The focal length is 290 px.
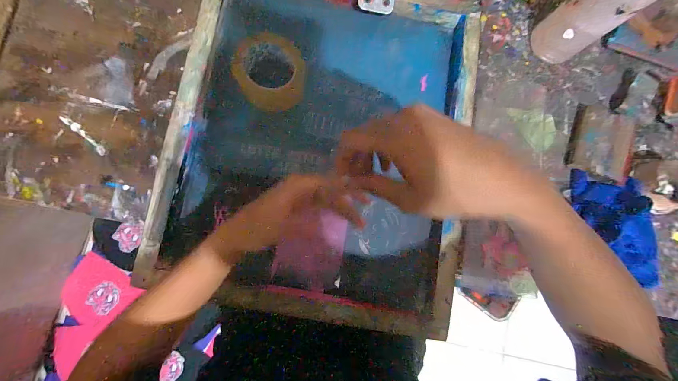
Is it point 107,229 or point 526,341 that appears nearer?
point 107,229

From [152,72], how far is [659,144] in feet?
2.875

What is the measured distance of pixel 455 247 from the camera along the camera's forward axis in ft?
1.446

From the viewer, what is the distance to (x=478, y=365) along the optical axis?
1.177 m

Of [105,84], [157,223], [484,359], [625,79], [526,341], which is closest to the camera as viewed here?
[157,223]

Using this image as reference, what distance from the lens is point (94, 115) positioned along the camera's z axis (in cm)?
45.4

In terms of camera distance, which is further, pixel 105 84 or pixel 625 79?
pixel 625 79

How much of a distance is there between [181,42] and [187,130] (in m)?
0.168

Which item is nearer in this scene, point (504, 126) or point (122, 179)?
point (122, 179)

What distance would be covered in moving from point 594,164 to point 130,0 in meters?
0.816

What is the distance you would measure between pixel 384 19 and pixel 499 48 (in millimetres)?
222

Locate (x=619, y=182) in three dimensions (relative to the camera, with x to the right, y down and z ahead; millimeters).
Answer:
(462, -12, 475)

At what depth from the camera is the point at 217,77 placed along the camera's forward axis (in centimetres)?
45.3

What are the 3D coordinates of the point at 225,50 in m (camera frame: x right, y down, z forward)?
(-0.180, -0.221, 0.454)

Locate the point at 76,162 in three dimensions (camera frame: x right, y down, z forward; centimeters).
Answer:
(-40.0, -4.3, 43.9)

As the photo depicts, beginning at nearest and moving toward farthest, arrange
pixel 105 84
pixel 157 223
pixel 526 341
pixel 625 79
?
pixel 157 223 < pixel 105 84 < pixel 625 79 < pixel 526 341

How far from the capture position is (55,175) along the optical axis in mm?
431

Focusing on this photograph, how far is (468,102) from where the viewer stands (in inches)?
18.31

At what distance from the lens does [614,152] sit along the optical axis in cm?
47.4

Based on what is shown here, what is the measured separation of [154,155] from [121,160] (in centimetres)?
5.3

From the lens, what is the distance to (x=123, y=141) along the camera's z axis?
454mm

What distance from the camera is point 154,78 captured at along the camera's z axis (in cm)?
46.9

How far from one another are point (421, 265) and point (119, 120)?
528 mm
